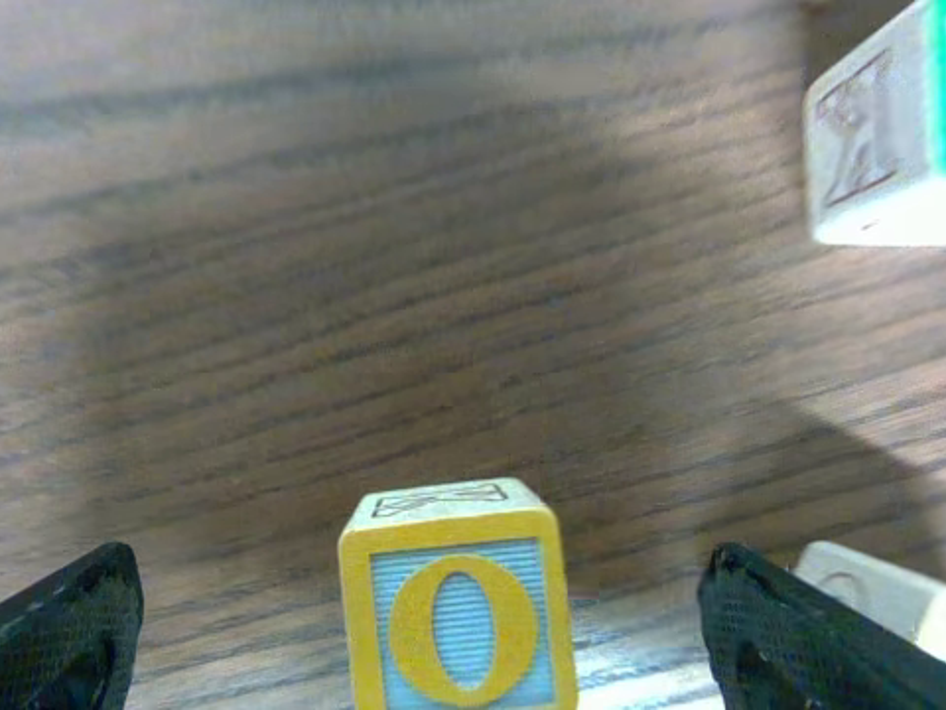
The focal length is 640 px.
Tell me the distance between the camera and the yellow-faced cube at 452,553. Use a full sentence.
Looking through the camera, the yellow-faced cube at 452,553 is about 8.4 centimetres away.
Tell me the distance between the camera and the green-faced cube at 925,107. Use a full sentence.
Looking through the camera, the green-faced cube at 925,107 is about 9.0 centimetres away.
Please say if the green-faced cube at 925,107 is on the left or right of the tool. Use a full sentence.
With respect to the fingers, the green-faced cube at 925,107 is located on the right.
